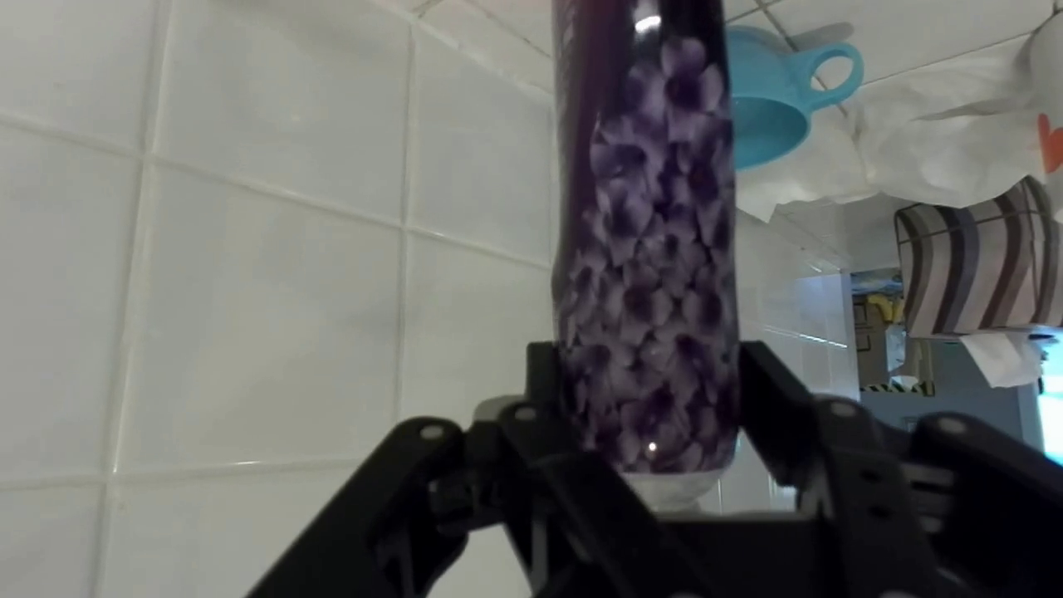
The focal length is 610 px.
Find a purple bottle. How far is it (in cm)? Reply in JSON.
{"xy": [644, 264], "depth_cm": 14.4}
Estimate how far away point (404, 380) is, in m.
0.289
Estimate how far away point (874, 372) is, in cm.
201.6
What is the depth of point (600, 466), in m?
0.099
